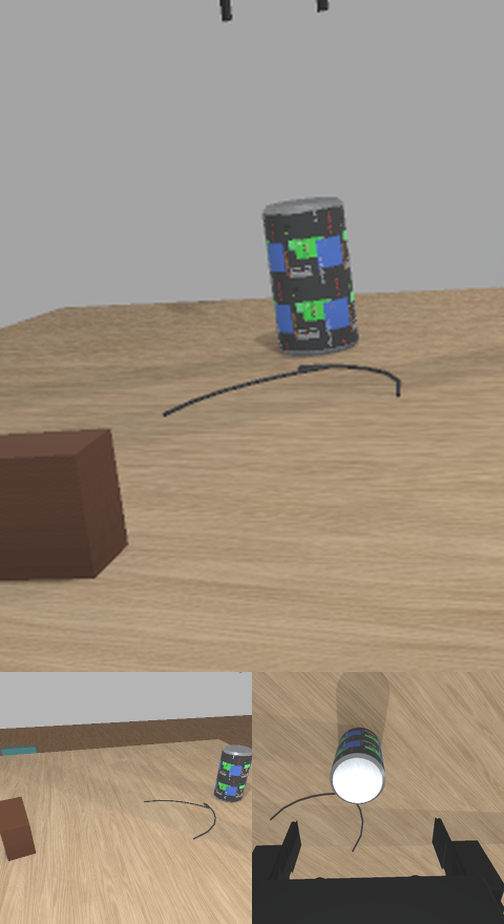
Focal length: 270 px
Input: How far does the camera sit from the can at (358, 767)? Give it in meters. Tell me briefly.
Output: About 0.300 m.
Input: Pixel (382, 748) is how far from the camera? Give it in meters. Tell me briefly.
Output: It's 0.417 m away.
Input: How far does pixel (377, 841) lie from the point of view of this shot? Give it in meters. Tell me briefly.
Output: Approximately 0.506 m.
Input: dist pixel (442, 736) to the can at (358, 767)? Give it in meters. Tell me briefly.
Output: About 0.176 m apart.
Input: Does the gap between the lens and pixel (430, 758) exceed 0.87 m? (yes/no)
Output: no
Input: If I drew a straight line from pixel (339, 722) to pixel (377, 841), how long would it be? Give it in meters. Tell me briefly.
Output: Roughly 0.232 m in a straight line.
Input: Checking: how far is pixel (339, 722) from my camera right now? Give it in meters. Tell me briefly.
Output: Somewhere near 0.395 m.
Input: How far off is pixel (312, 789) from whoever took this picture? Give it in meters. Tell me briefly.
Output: Roughly 0.447 m.
